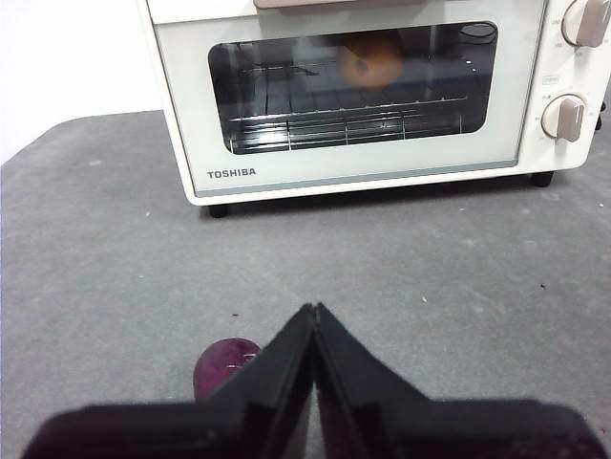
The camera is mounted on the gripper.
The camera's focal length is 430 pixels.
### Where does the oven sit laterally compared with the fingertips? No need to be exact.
right: 11 centimeters

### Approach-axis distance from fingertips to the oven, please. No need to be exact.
around 27 centimeters

